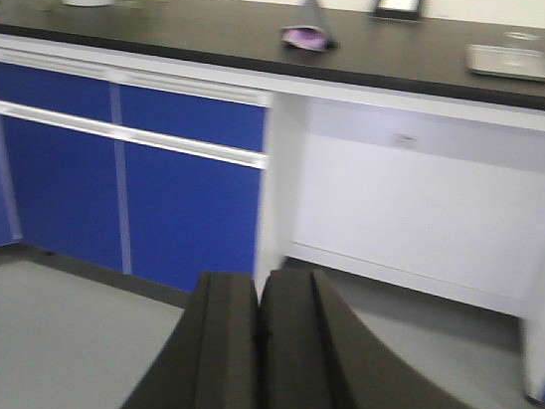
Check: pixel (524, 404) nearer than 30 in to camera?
No

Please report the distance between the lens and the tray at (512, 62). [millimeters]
Approximately 1018 mm.

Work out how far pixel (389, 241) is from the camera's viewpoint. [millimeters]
Estimated at 1518 mm.

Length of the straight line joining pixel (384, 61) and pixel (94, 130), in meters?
Approximately 0.737 m.

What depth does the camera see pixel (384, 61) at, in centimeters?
The depth is 101.3 cm.

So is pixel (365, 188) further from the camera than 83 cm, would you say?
Yes

